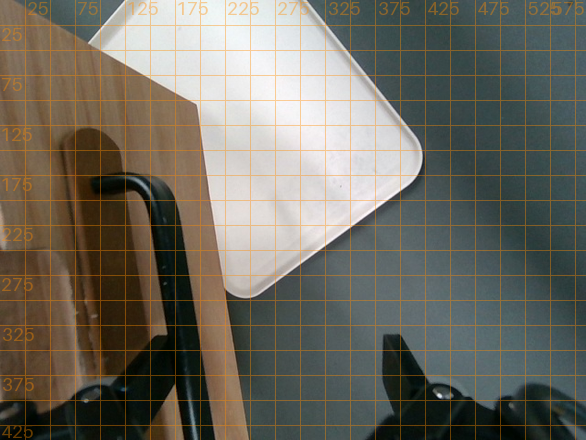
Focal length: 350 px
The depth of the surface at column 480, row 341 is 14 inches.
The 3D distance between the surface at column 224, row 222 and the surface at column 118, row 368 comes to 11 inches.
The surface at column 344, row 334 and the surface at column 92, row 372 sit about 12 inches from each other.
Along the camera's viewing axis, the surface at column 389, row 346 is 5 inches out.
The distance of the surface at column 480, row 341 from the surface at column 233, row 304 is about 11 inches.
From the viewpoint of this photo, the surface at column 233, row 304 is 17 inches away.
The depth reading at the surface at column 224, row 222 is 17 inches.
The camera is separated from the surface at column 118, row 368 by 6 inches.
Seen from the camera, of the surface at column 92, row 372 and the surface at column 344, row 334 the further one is the surface at column 344, row 334.
